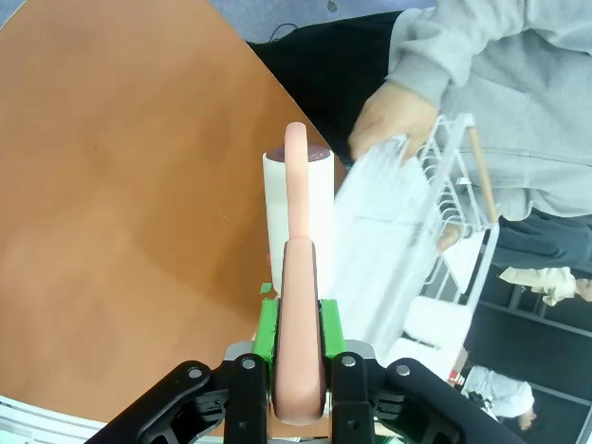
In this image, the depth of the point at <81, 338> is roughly 14 inches.
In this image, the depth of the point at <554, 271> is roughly 79 inches.
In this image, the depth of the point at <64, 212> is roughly 13 inches.
